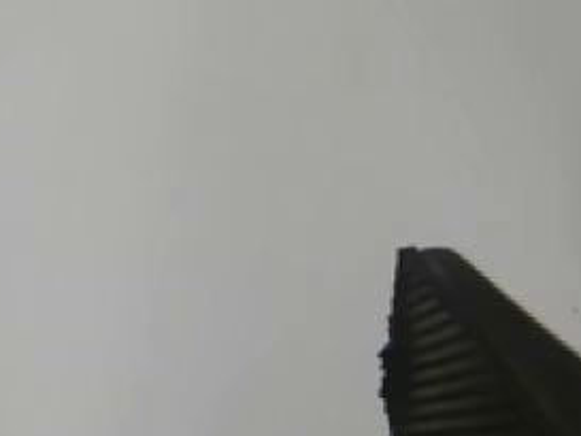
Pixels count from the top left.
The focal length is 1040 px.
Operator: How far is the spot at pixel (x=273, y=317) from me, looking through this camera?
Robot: approximately 39.1 centimetres
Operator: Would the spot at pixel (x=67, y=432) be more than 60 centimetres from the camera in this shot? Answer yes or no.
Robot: no
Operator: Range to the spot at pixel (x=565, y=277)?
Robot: approximately 42.0 centimetres
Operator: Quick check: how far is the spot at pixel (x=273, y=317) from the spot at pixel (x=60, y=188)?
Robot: approximately 9.7 centimetres
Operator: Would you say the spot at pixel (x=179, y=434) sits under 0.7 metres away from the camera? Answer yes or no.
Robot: yes
